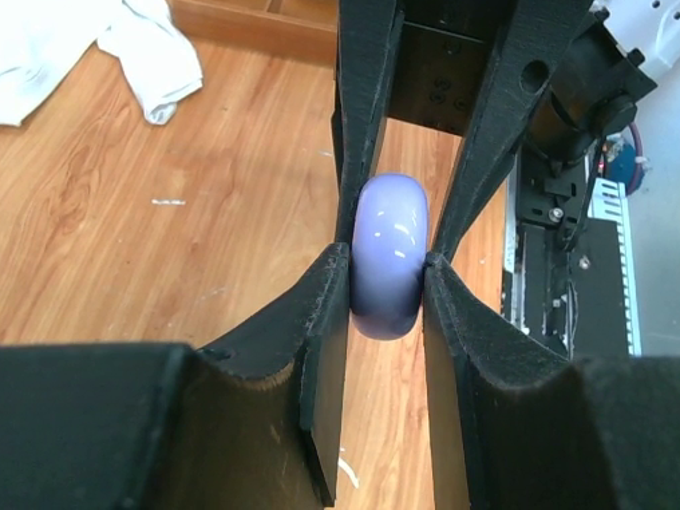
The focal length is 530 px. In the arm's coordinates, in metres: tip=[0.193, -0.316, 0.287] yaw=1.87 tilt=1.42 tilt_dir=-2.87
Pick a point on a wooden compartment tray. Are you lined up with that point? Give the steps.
Wooden compartment tray: pixel (281, 24)
Where the gripper would land, going straight down: (384, 258)
Error right in the image ≈ -0.073 m
Error up in the image ≈ 0.333 m
Image right, in the arm's axes = (cos(yaw), sin(yaw)) = (cos(1.87), sin(1.87)) = (-0.295, 0.956)
Image up, in the arm's axes = (-sin(yaw), cos(yaw)) = (-0.956, -0.295)
Move = error right × image right + error up × image up = -0.073 × (-0.295, 0.956) + 0.333 × (-0.956, -0.295) = (-0.297, -0.168) m
Target = tip + move = (0.193, -0.316) + (-0.297, -0.168) = (-0.104, -0.484) m
Length of the move = √((-0.297)² + (-0.168)²) = 0.341 m
Lined up (within 0.02 m)? 0.341 ≥ 0.02, so no
